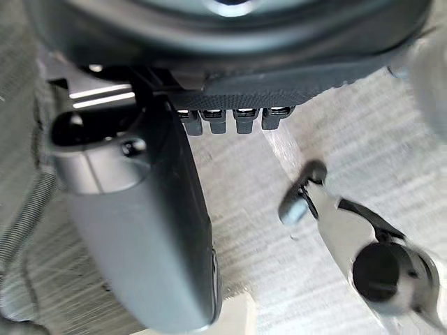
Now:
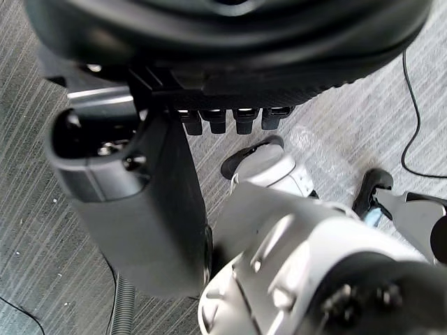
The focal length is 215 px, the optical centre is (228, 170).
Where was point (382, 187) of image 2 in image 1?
[314, 180]
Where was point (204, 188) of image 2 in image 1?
hidden
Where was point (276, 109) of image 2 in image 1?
on the gripper
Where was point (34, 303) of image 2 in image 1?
out of view
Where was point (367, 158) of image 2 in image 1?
[318, 150]
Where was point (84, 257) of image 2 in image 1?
[24, 162]
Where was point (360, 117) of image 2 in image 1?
[328, 105]
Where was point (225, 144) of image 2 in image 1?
hidden
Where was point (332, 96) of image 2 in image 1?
hidden
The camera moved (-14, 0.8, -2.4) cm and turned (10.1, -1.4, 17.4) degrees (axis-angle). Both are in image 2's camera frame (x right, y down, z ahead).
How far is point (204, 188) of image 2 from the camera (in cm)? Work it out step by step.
Same point in image 1: hidden, so can't triangulate
Estimated depth ≈ 66.3 cm
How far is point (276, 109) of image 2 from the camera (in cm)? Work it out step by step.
Same point in image 1: it moves with the camera, so can't triangulate
Estimated depth ≈ 11.4 cm
